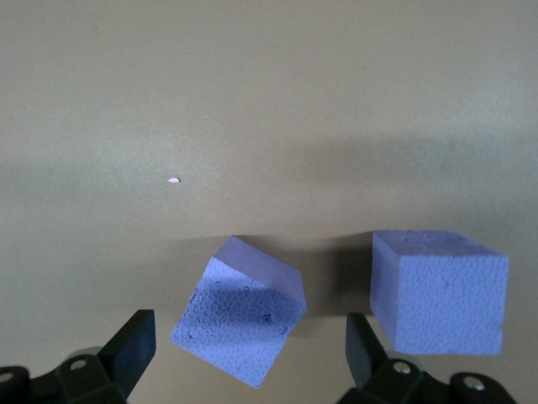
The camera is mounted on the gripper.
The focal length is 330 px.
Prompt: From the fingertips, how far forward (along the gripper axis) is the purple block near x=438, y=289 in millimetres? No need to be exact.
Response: 16 millimeters

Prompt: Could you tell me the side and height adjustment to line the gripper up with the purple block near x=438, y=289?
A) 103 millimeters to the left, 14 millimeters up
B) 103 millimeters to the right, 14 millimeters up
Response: B) 103 millimeters to the right, 14 millimeters up

